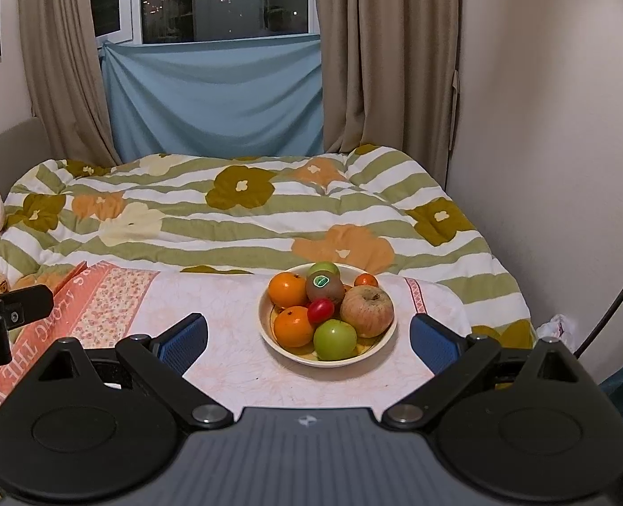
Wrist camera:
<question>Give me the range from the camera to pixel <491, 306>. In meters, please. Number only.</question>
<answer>0.710</answer>
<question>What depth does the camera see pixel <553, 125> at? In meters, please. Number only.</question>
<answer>0.759</answer>
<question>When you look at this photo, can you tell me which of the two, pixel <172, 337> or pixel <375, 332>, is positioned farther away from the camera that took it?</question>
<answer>pixel <375, 332></answer>
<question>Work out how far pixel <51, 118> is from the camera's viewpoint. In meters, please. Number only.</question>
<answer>1.255</answer>
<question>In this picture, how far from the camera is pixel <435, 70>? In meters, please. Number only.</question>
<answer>1.286</answer>
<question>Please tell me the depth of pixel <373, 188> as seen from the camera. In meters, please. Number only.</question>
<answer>1.242</answer>
